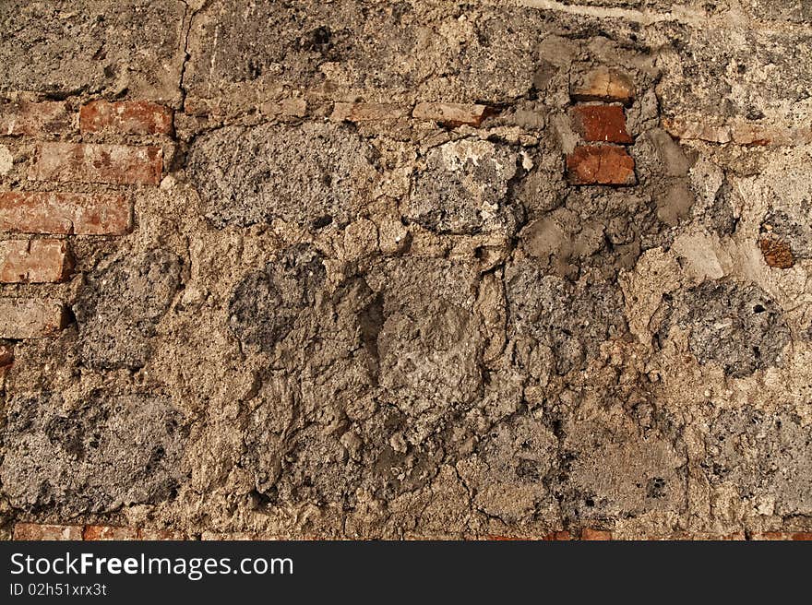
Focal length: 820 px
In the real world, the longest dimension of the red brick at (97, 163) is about 23 centimetres.
